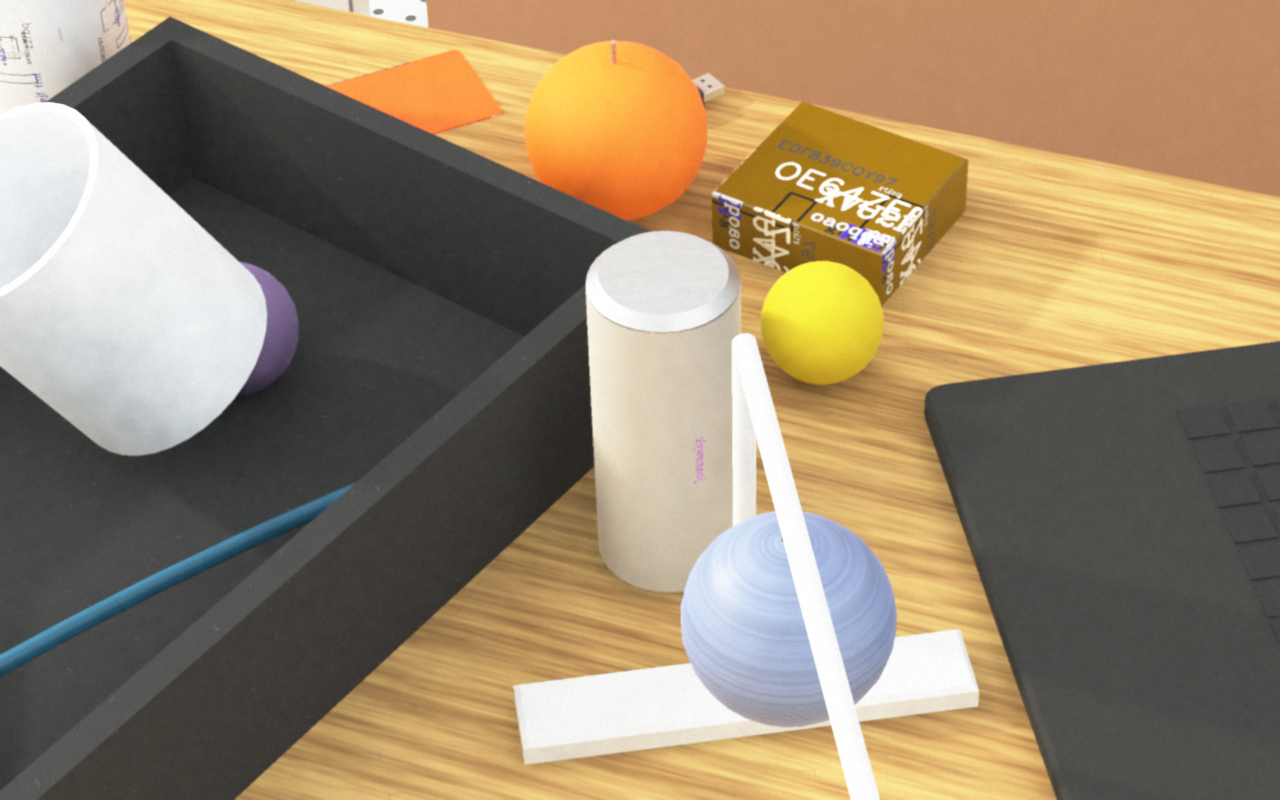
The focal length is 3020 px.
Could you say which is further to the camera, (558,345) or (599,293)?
(558,345)

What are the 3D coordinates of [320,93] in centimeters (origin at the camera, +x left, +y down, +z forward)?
(12.8, -12.3, 121.4)

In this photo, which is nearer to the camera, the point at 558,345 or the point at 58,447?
the point at 558,345

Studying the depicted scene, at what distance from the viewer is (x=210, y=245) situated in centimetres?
111.2

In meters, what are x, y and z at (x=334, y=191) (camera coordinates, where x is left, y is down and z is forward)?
(0.125, -0.085, 1.234)

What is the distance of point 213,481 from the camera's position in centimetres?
115.1

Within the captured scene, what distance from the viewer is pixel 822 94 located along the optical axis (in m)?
1.78

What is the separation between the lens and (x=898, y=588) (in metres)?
1.10

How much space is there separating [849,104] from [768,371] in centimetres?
61.3

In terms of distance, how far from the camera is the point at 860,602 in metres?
0.91

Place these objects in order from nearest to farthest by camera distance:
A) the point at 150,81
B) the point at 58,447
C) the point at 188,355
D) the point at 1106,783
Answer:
the point at 1106,783 → the point at 188,355 → the point at 58,447 → the point at 150,81

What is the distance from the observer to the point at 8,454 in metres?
1.17

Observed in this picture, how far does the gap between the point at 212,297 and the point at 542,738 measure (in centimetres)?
20.6

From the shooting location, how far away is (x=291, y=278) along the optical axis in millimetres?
1240

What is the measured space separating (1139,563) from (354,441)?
303 mm

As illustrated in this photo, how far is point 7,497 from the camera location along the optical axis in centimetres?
114.8

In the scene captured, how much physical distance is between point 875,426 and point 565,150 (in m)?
0.17
